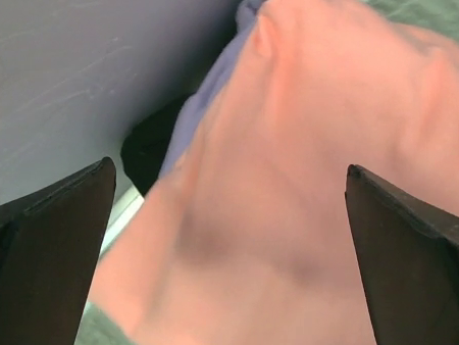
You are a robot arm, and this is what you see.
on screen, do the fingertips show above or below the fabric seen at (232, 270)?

above

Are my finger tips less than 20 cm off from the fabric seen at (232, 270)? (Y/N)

Y

